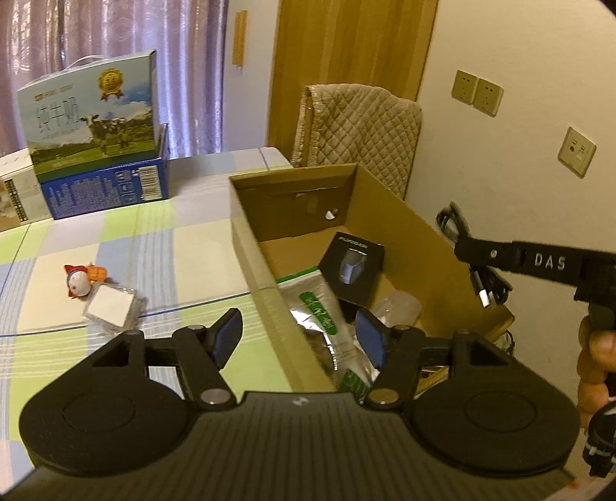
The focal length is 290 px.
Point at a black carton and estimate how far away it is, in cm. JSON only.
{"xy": [352, 270], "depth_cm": 38.8}
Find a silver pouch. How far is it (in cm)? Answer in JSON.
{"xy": [318, 305], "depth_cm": 31.9}
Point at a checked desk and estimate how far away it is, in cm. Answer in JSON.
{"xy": [154, 251], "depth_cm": 43.6}
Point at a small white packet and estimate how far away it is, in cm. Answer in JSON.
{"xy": [110, 308], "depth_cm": 30.7}
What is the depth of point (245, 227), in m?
0.319
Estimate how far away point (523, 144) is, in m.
0.532
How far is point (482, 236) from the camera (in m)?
0.723
